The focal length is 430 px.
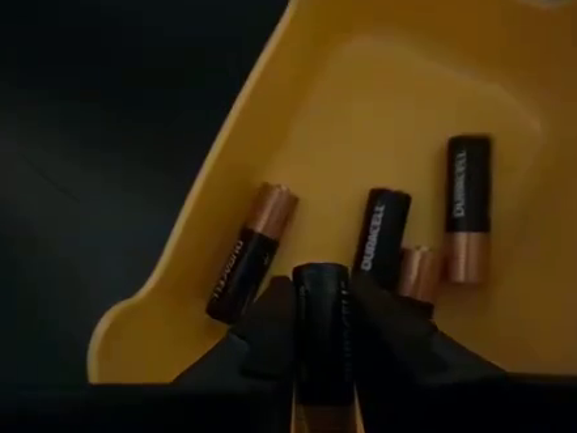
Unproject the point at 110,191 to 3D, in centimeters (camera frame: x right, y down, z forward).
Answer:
(-6.9, -1.0, 16.2)

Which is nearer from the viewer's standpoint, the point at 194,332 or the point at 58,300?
the point at 194,332

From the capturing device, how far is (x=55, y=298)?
6.25 inches

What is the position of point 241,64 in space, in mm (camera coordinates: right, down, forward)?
(-19, -59, 166)

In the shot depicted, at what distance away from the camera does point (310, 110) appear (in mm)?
157

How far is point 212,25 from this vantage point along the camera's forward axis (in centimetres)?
16.8

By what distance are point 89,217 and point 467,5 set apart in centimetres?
14.9

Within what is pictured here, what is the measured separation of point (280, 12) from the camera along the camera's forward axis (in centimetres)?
16.8

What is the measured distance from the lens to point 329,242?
15.2cm

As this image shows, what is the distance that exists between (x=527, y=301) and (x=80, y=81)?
0.177 meters

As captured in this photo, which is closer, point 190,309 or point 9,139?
point 190,309

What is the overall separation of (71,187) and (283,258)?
0.288ft

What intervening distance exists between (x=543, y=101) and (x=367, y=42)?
0.203 feet

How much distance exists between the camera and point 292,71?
0.140 meters

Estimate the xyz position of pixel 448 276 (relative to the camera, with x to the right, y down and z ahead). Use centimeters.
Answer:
(5.3, 2.0, 14.5)

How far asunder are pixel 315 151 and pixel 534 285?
0.081 m

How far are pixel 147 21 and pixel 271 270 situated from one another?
11.1 cm

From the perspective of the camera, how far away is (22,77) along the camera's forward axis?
0.168 metres

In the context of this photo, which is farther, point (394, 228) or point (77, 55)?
point (77, 55)

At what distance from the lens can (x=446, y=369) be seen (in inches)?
2.52

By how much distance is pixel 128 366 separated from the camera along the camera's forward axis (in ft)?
0.347
